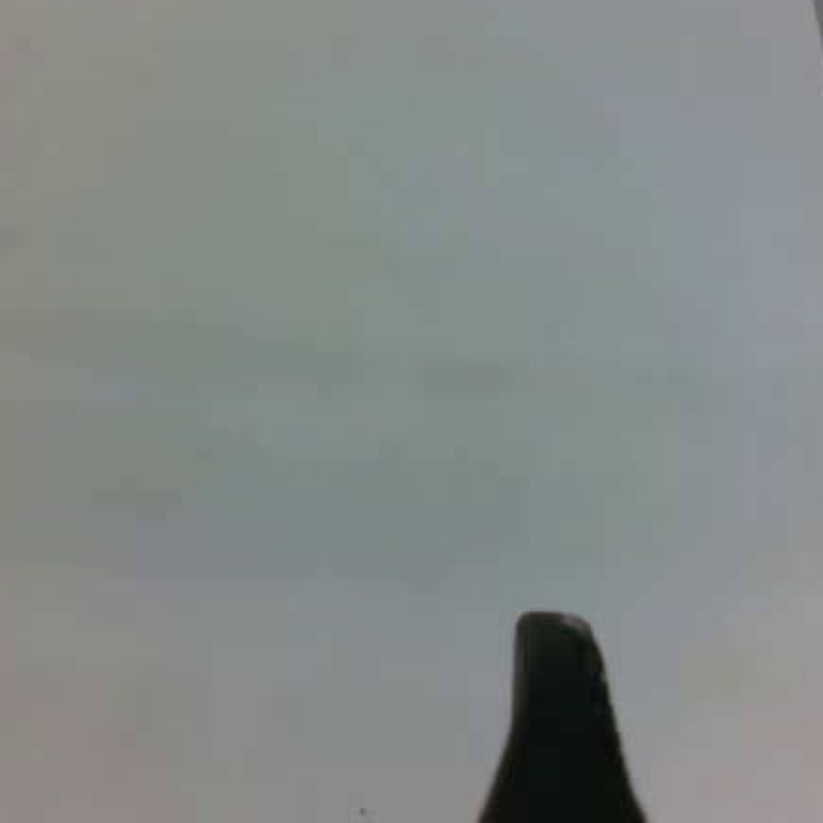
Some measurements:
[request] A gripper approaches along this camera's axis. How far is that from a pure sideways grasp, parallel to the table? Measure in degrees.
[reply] 60°
